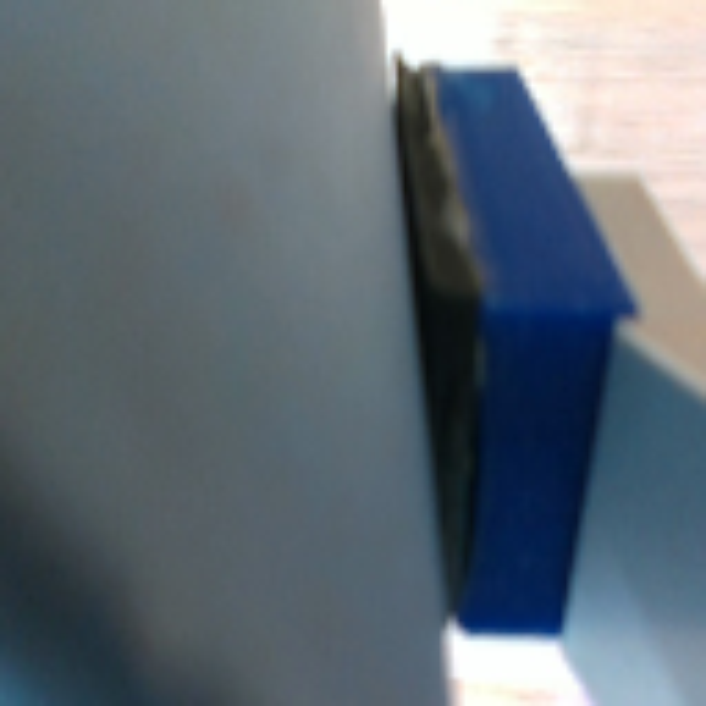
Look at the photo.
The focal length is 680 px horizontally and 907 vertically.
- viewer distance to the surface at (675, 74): 26.7 cm
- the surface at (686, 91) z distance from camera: 26.7 cm
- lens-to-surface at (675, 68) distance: 26.7 cm
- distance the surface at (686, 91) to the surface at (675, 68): 0.8 cm
